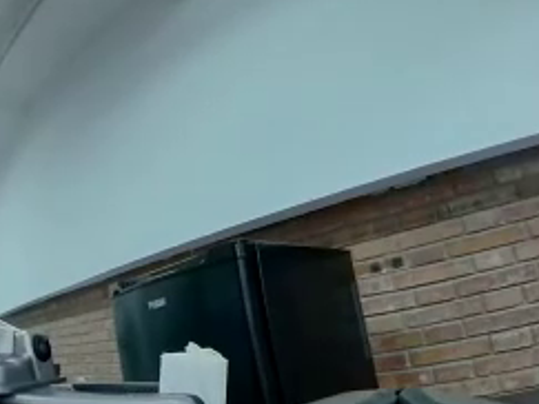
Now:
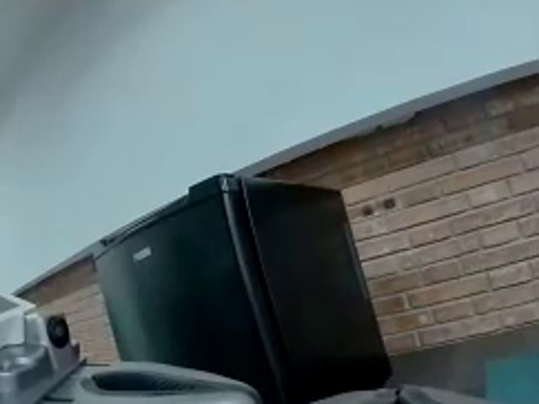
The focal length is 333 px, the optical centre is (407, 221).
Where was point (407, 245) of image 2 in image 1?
[412, 303]
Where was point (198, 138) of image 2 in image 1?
[218, 184]
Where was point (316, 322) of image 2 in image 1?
[317, 382]
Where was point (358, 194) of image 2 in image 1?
[366, 251]
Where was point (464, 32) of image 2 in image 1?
[477, 102]
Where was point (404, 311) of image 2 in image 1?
[405, 369]
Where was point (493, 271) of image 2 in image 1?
[496, 335]
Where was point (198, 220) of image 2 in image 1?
[213, 281]
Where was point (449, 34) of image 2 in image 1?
[462, 103]
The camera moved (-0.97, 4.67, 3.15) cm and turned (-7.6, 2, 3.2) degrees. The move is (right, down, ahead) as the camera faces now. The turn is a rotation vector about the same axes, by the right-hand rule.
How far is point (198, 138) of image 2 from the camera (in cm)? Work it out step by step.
Same point in image 1: (218, 184)
Lens distortion: too large to triangulate
Depth ≈ 100.4 cm
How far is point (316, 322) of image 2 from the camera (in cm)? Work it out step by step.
Same point in image 1: (317, 382)
Lens distortion: too large to triangulate
Depth ≈ 54.7 cm
